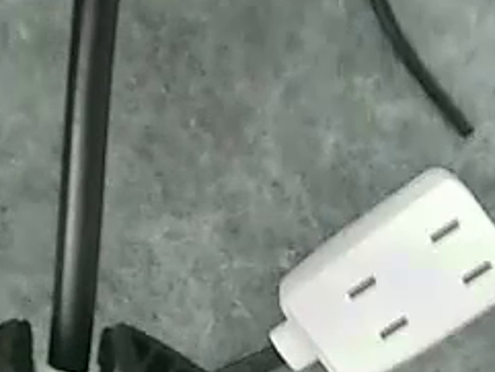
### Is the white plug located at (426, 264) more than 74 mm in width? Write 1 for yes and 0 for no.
0

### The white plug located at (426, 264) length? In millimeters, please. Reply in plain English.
Roughly 58 mm.

